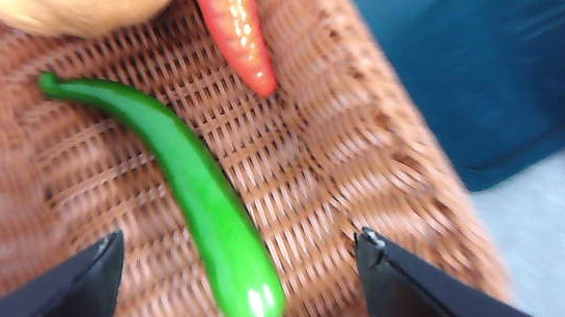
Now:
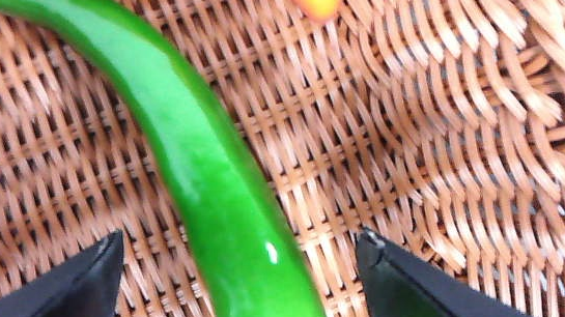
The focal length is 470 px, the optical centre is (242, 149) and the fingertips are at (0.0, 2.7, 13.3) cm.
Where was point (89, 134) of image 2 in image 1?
[122, 173]
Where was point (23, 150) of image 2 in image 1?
[79, 186]
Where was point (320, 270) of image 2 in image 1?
[276, 254]
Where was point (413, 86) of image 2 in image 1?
[322, 134]
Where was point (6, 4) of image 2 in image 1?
[74, 96]
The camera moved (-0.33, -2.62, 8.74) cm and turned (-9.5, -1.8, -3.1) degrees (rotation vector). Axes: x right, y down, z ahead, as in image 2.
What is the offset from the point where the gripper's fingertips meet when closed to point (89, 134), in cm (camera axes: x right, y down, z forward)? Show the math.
In image 1: (122, 173)
Lens distortion: small
Corrected for the turn = (122, 173) rotated by (9.5, 1.8, 3.1) degrees = (138, 89)
Disparity in x = 138 − 89 = 49 px
Pixels from centre = 138 − 242 = -104 px
Depth = (focal length × move right − pixels from centre × move ahead) ÷ disparity = (470 × (-0.33) − (-104) × 8.74) ÷ 49 = (-155.1 − (-908.96)) ÷ 49 = 753.86 ÷ 49 = 15.4 cm
Right of the camera = (x − centre x) × depth ÷ focal length = (89 − 242) × 15.4 ÷ 470 = -5.0 cm
Down from the camera = (y − centre y) × depth ÷ focal length = (134 − 149) × 15.4 ÷ 470 = -0.5 cm
From the fingertips = (right, down, depth) − fingertips = (-5.0, -0.5, 15.4) − (0.0, 2.7, 13.3) = (-5.0, -3.2, 2.1) cm
Would closing now pinch that exact spot? no
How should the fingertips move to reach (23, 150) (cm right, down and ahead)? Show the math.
In image 1: (79, 186)
Lens distortion: small
Corrected for the turn = (79, 186) rotated by (9.5, 1.8, 3.1) degrees = (95, 100)
Disparity in x = 95 − 23 = 72 px
Pixels from centre = 95 − 242 = -147 px
Depth = (focal length × move right − pixels from centre × move ahead) ÷ disparity = (470 × (-0.33) − (-147) × 8.74) ÷ 72 = (-155.1 − (-1284.78)) ÷ 72 = 1129.68 ÷ 72 = 15.7 cm
Right of the camera = (x − centre x) × depth ÷ focal length = (23 − 242) × 15.7 ÷ 470 = -7.3 cm
Down from the camera = (y − centre y) × depth ÷ focal length = (150 − 149) × 15.7 ÷ 470 = 0.0 cm
From the fingertips = (right, down, depth) − fingertips = (-7.3, 0.0, 15.7) − (0.0, 2.7, 13.3) = (-7.3, -2.7, 2.4) cm
Would closing now pinch that exact spot? no
